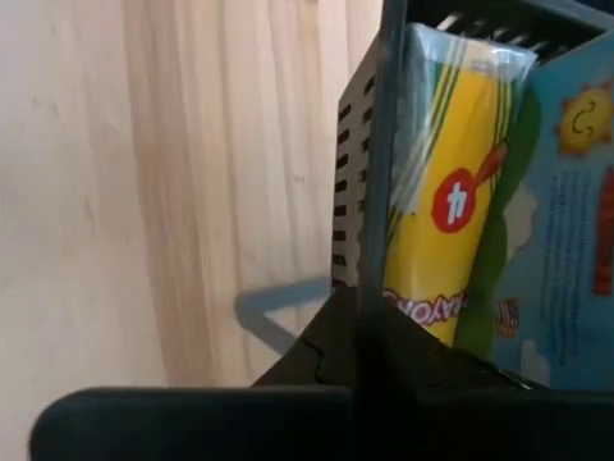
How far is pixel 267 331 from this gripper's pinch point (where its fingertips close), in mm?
165

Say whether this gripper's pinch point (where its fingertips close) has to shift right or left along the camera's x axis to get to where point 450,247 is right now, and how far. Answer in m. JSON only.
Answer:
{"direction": "right", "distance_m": 0.028}

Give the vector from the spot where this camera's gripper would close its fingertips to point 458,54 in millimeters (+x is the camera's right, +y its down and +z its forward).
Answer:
(27, -68, 5)

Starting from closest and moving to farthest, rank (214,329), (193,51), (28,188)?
(28,188)
(193,51)
(214,329)

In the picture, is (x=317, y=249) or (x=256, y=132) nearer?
(x=256, y=132)

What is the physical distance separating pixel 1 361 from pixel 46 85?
122mm

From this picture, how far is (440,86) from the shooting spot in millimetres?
113

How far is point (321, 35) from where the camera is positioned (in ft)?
0.87

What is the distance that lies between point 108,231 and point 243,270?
0.255 ft

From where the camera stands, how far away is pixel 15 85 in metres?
0.18

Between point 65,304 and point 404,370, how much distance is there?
184mm

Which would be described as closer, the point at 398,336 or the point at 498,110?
the point at 398,336

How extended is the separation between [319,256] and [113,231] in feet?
0.42

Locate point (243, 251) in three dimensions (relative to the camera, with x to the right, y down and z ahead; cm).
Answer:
(-3.7, 1.3, 24.8)

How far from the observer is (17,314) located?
0.19 meters

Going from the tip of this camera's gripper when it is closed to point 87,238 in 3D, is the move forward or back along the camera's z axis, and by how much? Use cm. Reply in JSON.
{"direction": "forward", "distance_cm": 9.0}

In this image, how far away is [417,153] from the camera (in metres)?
0.11

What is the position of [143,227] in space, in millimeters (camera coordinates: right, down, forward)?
(-82, -2, 213)

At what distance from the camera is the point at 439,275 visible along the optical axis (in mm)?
123

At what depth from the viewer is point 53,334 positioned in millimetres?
195

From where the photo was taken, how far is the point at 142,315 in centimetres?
21.7

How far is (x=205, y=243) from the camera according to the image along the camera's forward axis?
23.3cm

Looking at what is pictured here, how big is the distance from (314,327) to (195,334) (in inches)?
6.80

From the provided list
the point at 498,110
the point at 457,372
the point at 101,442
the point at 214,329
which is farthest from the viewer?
the point at 214,329

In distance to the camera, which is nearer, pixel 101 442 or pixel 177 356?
pixel 101 442

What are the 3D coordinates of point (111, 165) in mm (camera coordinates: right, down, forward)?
(-93, -31, 202)

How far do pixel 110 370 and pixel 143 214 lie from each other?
0.264 ft
